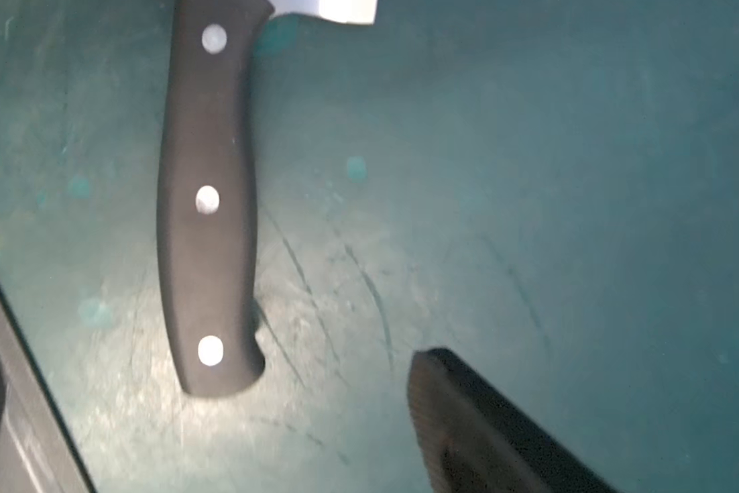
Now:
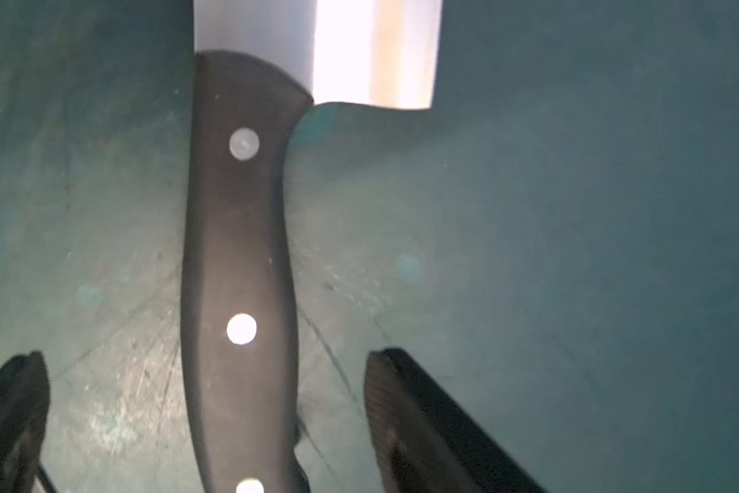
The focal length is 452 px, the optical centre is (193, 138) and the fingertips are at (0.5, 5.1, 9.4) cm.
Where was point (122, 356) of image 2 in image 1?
[106, 245]
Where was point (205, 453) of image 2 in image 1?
[173, 313]
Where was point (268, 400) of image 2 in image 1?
[228, 266]
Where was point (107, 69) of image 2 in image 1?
out of view
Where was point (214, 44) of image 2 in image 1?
out of view
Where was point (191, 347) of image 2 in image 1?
[164, 216]
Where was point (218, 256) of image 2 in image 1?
[190, 136]
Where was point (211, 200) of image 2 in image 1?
[185, 88]
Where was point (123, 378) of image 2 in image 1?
[106, 266]
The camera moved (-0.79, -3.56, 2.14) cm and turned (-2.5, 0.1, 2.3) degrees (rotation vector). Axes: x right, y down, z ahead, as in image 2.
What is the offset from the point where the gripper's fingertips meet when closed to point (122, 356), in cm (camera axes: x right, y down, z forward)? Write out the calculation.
Same point in image 1: (106, 245)
Lens distortion: small
Corrected for the turn = (106, 245) rotated by (2.5, -0.1, -2.3) degrees = (110, 228)
Shift in y = 228 - 356 = -128 px
Pixels from centre = 228 - 138 = 90 px
Depth = (focal length · move down - pixels from centre · move ahead) / shift = (452 · (-3.56) - 90 · 2.14) / (-128) = (-1609.12 - 192.6) / (-128) = -1801.72 / (-128) = 14.1 cm
Right of the camera ≈ -2.2 cm
Down from the camera ≈ 6.3 cm
From the fingertips = (right, down, depth) - fingertips = (-2.2, 6.3, 14.1) - (0.5, 5.1, 9.4) = (-2.7, 1.2, 4.7) cm
Between the fingers? no
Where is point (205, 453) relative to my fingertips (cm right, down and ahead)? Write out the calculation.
Same point in image 1: (173, 313)
Lens distortion: small
Corrected for the turn = (173, 313) rotated by (2.5, -0.1, -2.3) degrees = (179, 291)
Shift in y = 291 - 453 = -162 px
Pixels from centre = 291 - 138 = 153 px
Depth = (focal length · move down - pixels from centre · move ahead) / shift = (452 · (-3.56) - 153 · 2.14) / (-162) = (-1609.12 - 327.42) / (-162) = -1936.54 / (-162) = 12.0 cm
Right of the camera ≈ 0.3 cm
Down from the camera ≈ 7.8 cm
From the fingertips = (right, down, depth) - fingertips = (0.3, 7.8, 12.0) - (0.5, 5.1, 9.4) = (-0.2, 2.7, 2.6) cm
Between the fingers? no
